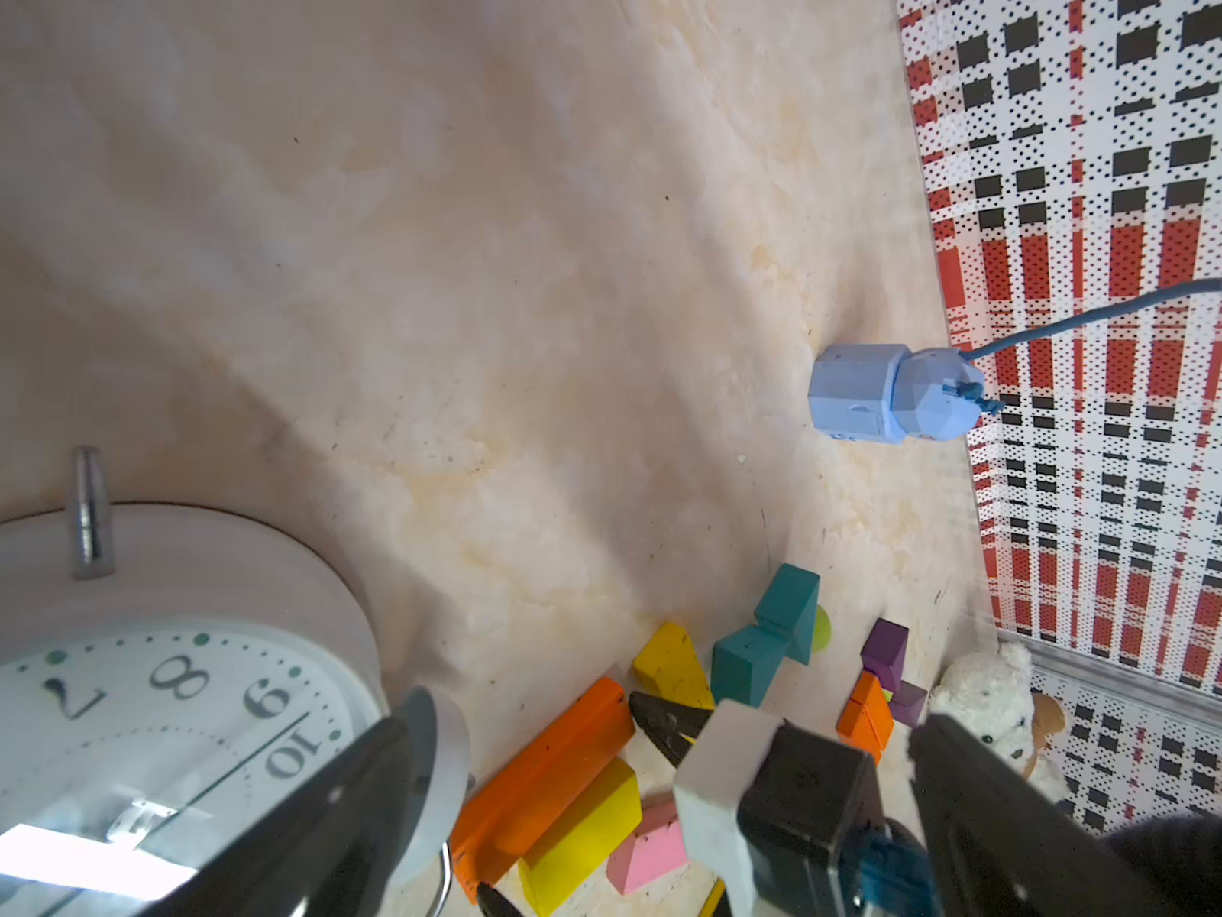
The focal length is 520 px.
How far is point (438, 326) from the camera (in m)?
0.182
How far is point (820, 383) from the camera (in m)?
0.351
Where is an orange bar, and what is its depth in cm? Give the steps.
Pixel: (518, 804)
Edges: (512, 760), (563, 811)
Size in pixels = √((563 - 512)² + (811 - 760)²) = 72 px
Physical size ≈ 3.2 cm
Distance = focal length × physical size / size in pixels = 520 × 3.2 / 72 = 23.1 cm
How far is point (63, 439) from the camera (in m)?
0.124
